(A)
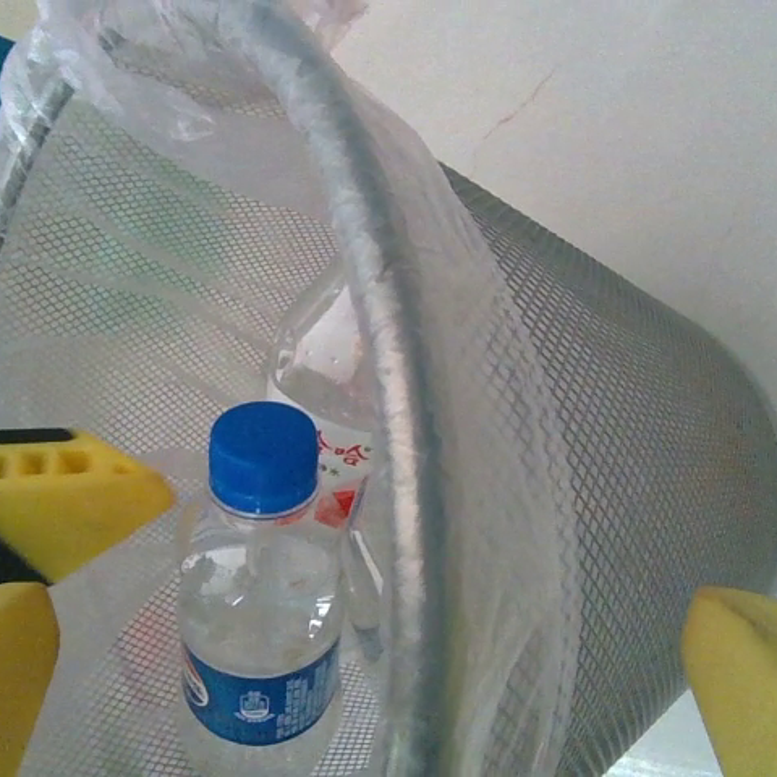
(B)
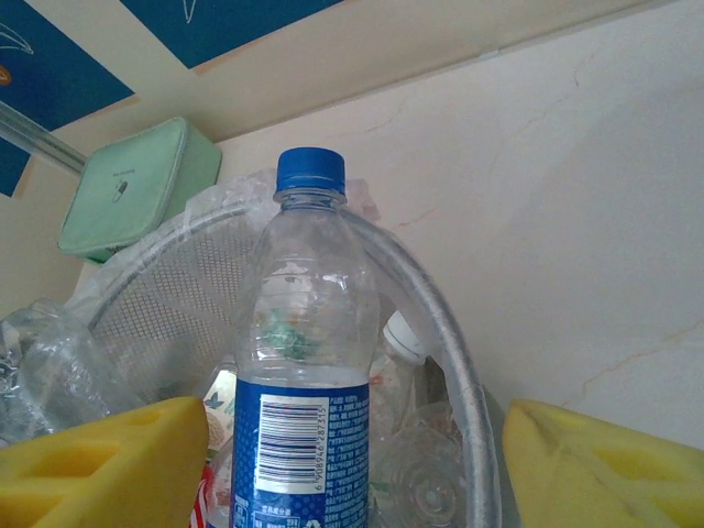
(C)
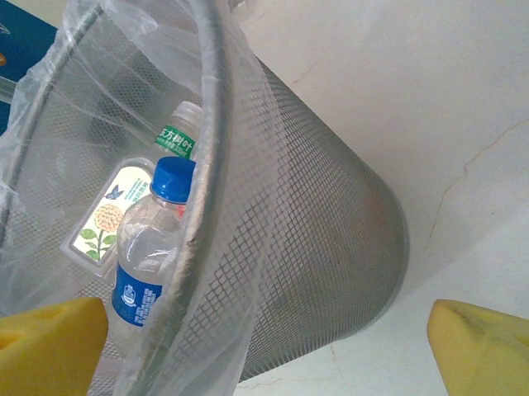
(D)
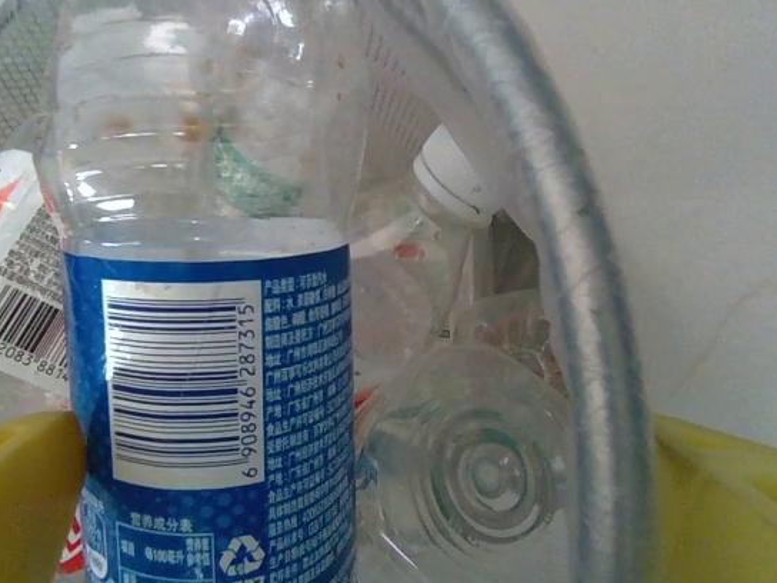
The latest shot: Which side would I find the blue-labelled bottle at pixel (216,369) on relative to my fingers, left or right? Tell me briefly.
Looks like left.

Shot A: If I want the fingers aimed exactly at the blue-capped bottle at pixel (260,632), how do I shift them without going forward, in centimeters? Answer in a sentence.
The offset is 3 cm left and 7 cm down.

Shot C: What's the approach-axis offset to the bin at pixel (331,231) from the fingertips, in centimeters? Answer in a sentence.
The bin at pixel (331,231) is 8 cm ahead.

